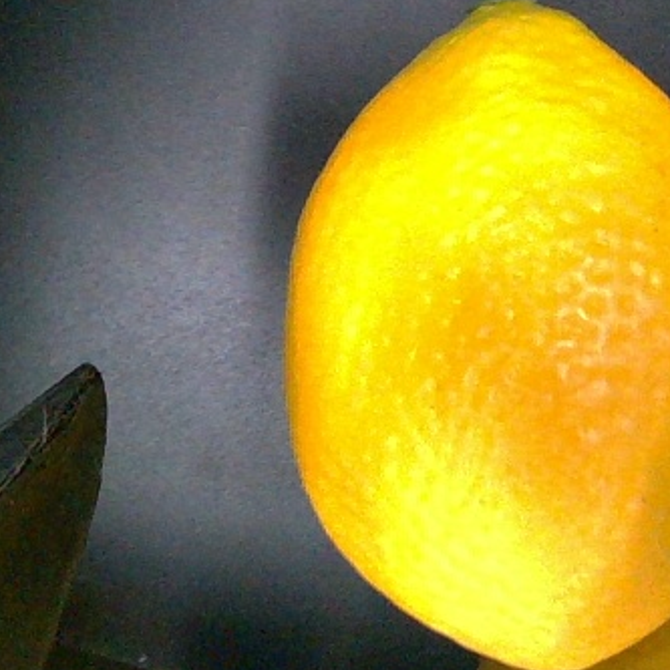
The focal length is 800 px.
**Question:** How much should the hand move up or down, in its own frame, to line up with the lemon seen at (530,312)?
**Answer:** up by 21 mm

**Question:** how much left or right till im lined up with the lemon seen at (530,312)
**Answer:** right by 8 mm

